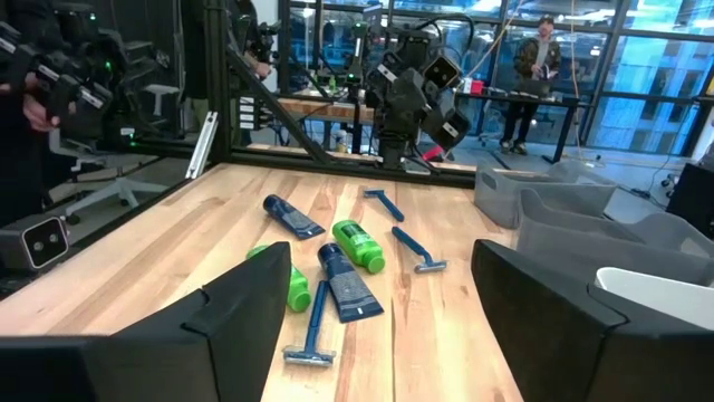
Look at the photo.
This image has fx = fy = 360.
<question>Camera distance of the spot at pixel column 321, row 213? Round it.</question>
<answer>Roughly 57 cm from the viewpoint.</answer>
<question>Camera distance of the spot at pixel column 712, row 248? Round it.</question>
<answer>Roughly 38 cm from the viewpoint.</answer>
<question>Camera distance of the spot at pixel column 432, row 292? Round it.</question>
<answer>Roughly 40 cm from the viewpoint.</answer>
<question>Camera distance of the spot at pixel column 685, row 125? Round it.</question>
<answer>Roughly 365 cm from the viewpoint.</answer>
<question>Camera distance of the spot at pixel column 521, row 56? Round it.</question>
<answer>Roughly 349 cm from the viewpoint.</answer>
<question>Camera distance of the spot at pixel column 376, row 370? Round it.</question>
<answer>Roughly 30 cm from the viewpoint.</answer>
